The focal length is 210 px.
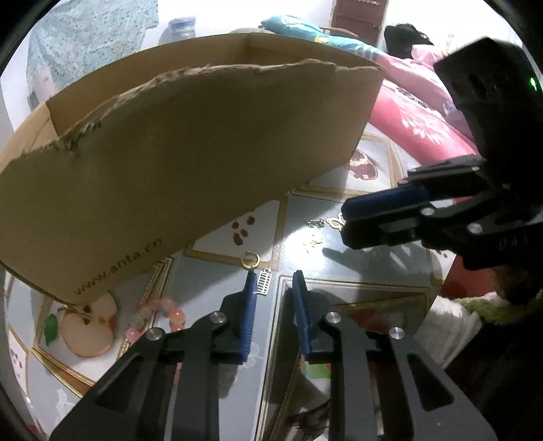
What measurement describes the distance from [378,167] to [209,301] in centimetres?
21.8

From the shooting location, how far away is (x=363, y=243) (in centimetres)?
11.6

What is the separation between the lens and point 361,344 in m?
0.062

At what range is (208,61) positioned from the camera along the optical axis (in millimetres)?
195

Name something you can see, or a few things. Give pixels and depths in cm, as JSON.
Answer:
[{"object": "cardboard box", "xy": [190, 142], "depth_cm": 8.1}]

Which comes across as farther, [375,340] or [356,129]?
[356,129]

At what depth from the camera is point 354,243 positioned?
0.121 meters

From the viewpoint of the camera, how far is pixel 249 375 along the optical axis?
0.318 feet

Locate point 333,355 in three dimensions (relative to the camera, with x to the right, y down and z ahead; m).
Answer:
(0.023, 0.046, 0.064)

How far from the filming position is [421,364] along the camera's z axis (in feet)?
0.157

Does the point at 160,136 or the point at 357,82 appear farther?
the point at 357,82

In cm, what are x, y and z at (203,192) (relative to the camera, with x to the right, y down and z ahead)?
(-3.8, -2.0, 11.1)

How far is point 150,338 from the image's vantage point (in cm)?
6.3

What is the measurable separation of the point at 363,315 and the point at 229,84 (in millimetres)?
150

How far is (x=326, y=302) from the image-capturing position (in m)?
0.092

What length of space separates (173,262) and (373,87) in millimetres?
204

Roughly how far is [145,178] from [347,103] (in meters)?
0.138

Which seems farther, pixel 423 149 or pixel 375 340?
pixel 423 149
